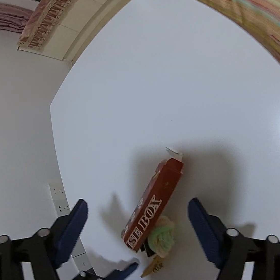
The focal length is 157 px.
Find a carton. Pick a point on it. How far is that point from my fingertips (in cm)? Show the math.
Where the fingertips would meet: pixel (138, 204), depth ≈ 12.9 cm
Carton: pixel (155, 204), depth ≈ 11.0 cm
Ahead = object depth - fingertip depth = 11.0 - 12.9 = -1.9 cm
Right of the fingertips ≈ 1.2 cm
Down from the fingertips ≈ -0.5 cm
Distance = √(ahead² + right² + down²) = √((-1.9)² + 1.2² + (-0.5)²) = 2.3 cm
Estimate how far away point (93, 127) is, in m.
0.193
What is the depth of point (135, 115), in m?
0.148
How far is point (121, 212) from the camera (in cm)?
16.5
